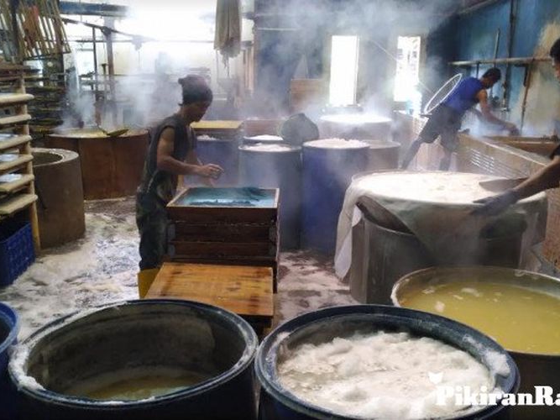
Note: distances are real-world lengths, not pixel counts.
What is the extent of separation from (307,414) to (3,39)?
1296 centimetres

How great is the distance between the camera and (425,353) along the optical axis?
201cm

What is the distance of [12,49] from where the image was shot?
1080 centimetres

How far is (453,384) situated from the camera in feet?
5.86

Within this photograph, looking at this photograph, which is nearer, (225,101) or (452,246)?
(452,246)

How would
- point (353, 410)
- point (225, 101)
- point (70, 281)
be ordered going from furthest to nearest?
point (225, 101)
point (70, 281)
point (353, 410)

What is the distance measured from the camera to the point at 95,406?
1.49 meters

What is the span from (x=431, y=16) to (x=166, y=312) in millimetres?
15256

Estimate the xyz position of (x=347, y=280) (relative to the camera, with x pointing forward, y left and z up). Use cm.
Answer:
(603, -80, -85)

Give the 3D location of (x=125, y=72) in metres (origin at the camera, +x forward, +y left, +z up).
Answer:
(32.83, 10.01, 8.90)

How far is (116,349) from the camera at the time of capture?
2.21 metres

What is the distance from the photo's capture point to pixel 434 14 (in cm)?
1512

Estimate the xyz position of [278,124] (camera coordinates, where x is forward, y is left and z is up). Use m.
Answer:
(9.22, 0.03, 1.56)

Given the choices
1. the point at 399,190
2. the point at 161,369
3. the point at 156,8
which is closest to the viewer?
the point at 161,369

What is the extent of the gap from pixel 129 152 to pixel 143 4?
19112 mm

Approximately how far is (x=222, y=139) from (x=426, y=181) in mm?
4333

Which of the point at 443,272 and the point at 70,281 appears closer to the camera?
the point at 443,272

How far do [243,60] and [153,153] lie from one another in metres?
18.2

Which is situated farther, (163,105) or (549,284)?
(163,105)

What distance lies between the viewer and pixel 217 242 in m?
4.56

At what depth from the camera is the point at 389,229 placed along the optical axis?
3.92 metres

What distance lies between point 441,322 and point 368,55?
46.9ft

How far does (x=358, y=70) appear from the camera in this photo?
50.4 ft
